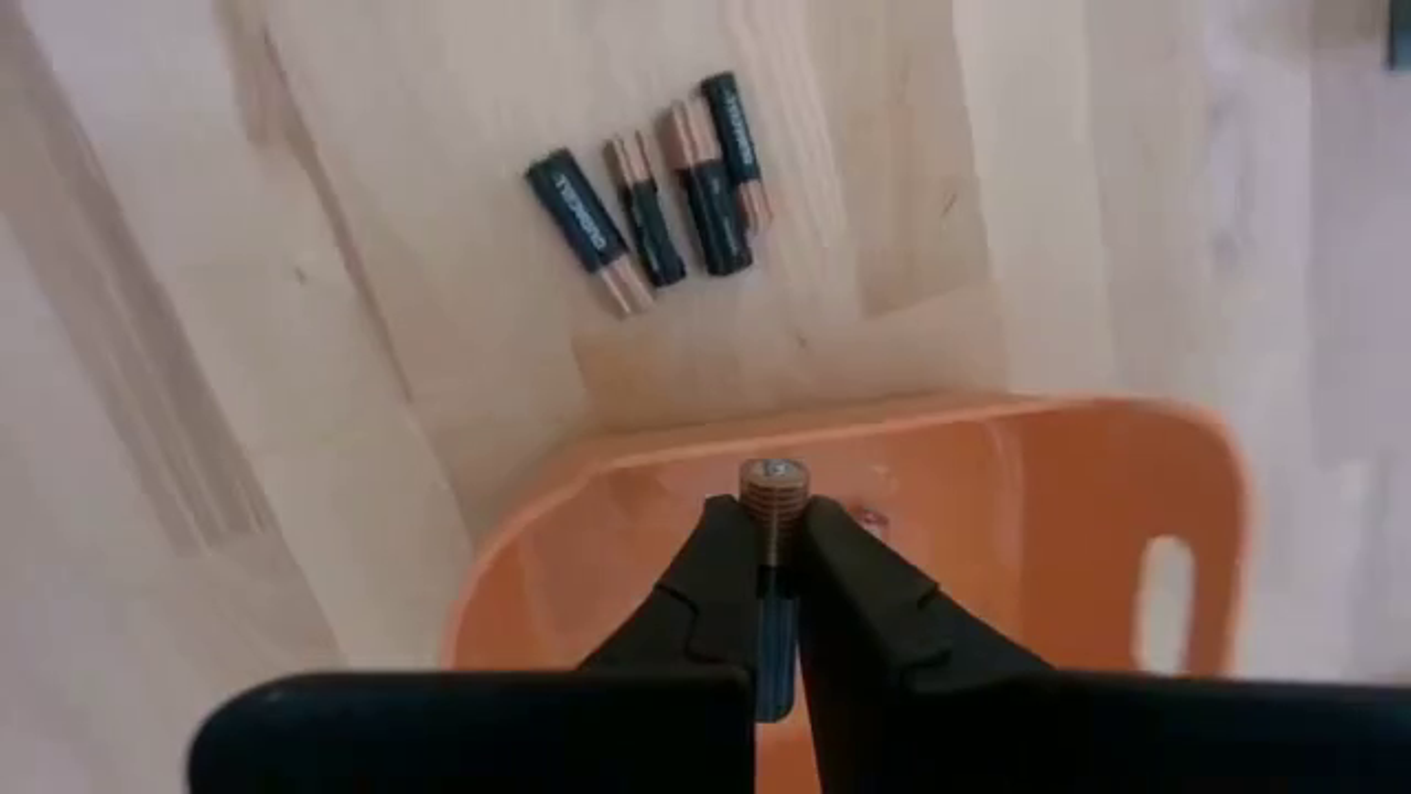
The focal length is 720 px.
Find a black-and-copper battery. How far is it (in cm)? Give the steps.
Pixel: (556, 177)
Endpoints: (545, 160), (639, 311)
Size in the image = sqrt((639 - 545)^2 + (311 - 160)^2) = 178 px
Physical size: about 5.0 cm
Depth = focal length * physical size / size in the image = 720 * 5.0 / 178 = 20.2 cm
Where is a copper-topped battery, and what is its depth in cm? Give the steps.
Pixel: (693, 146)
Endpoints: (677, 102), (732, 272)
Size in the image = sqrt((732 - 677)^2 + (272 - 102)^2) = 179 px
Physical size: about 5.0 cm
Depth = focal length * physical size / size in the image = 720 * 5.0 / 179 = 20.1 cm
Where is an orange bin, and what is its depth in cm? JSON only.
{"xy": [1026, 488], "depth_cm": 25.9}
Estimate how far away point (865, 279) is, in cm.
23.2
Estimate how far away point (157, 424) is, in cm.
18.9
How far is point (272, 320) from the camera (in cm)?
19.1
